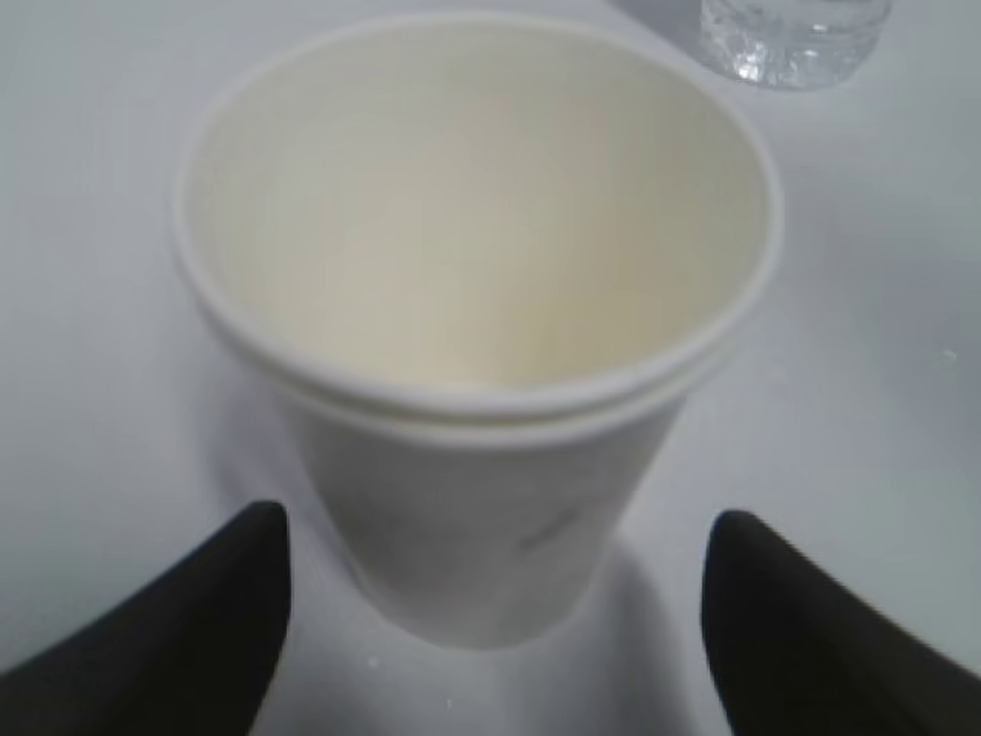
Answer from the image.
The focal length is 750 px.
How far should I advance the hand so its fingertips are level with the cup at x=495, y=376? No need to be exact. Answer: Close to 0.05 meters.
